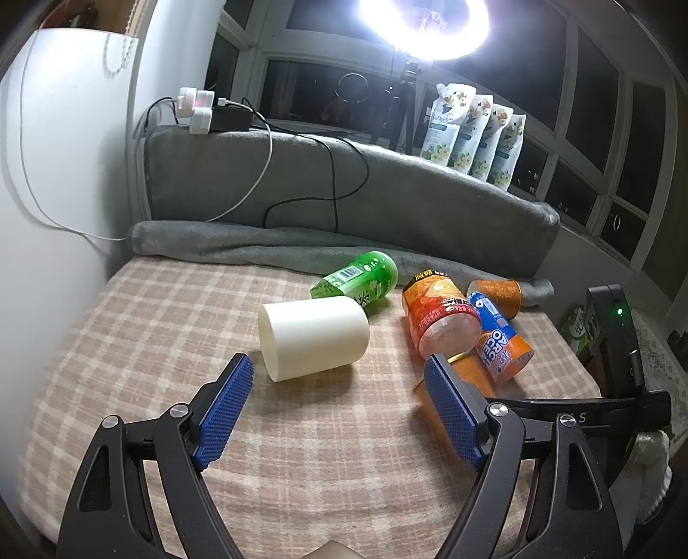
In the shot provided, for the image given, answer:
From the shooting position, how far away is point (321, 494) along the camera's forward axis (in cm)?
15.8

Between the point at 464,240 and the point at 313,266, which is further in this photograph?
the point at 464,240

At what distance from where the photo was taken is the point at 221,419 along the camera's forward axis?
0.079 metres

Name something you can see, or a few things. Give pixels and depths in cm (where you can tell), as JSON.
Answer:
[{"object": "grey rolled blanket", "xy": [267, 245], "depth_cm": 39.5}, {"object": "white cup", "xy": [314, 338], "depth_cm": 22.2}, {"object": "white wall", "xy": [52, 194]}]

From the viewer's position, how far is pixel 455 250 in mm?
456

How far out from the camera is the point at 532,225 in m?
0.427

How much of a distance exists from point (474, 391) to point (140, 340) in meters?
0.311

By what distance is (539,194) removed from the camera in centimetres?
113.2

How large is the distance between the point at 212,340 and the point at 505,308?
429 mm

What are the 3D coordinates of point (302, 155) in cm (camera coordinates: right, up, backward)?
(-5.3, 19.1, -35.3)

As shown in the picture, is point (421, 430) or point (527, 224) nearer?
point (421, 430)

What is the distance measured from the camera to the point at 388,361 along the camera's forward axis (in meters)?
0.294

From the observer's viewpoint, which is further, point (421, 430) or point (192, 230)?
point (192, 230)

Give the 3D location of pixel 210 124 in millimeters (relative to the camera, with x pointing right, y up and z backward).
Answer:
(-192, 243, -311)

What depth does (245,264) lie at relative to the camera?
15.31 inches

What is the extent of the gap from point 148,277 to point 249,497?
0.321 meters

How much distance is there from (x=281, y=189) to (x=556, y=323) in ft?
2.760

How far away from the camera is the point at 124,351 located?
0.213m
